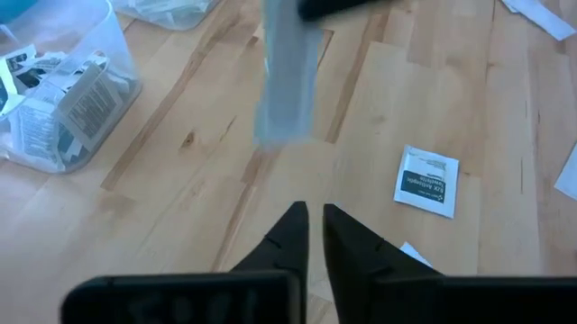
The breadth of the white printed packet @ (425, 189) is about 2.0 in.
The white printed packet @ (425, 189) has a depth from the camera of 9.7 in.
